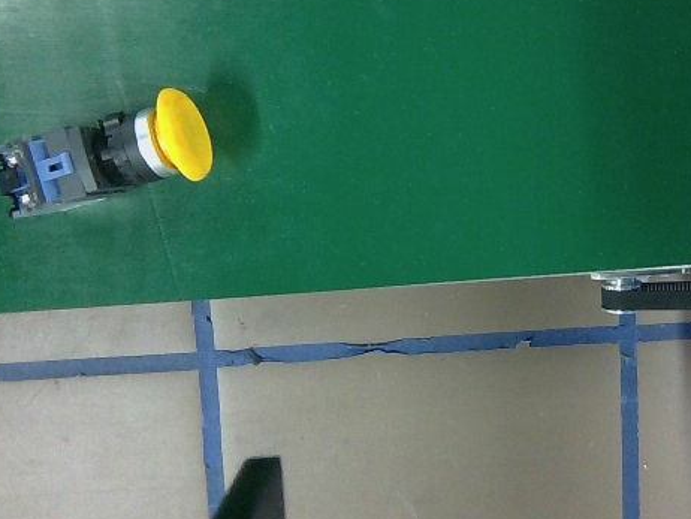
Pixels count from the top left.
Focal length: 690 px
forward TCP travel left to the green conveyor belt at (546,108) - 6.0 in
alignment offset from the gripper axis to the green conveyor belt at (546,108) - Right 1.4 in, up 3.6 in
